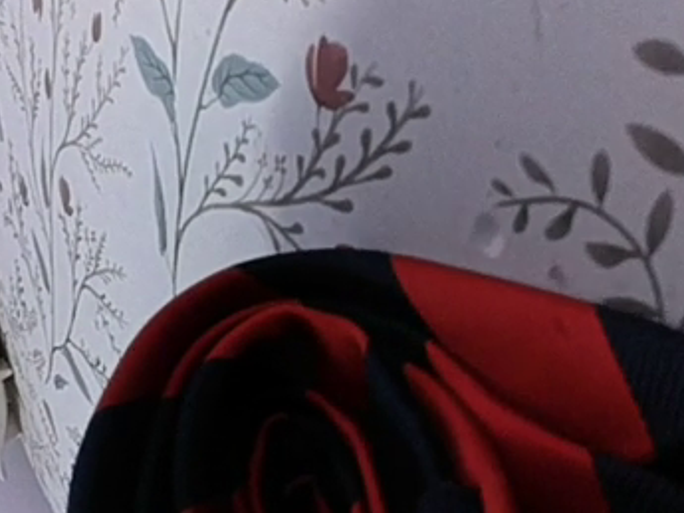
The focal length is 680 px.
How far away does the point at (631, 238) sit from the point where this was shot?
0.071 m
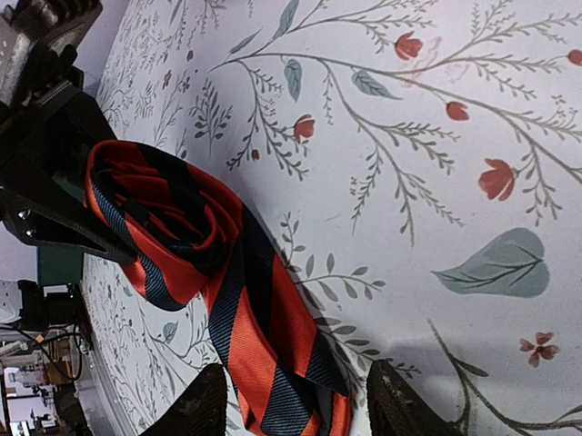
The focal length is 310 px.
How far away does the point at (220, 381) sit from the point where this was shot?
0.079 m
